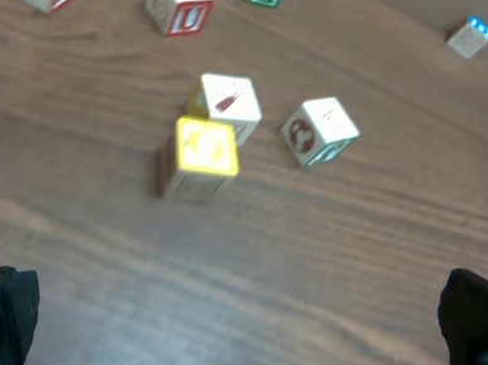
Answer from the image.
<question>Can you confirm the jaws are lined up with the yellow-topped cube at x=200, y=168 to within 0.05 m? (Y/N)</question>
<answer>Y.</answer>
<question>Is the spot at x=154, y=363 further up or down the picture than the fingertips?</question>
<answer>Down.</answer>
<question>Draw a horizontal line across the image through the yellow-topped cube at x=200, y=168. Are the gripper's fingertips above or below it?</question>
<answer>Below.</answer>
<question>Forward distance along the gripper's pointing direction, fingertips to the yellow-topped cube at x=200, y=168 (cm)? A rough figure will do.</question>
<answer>9 cm.</answer>
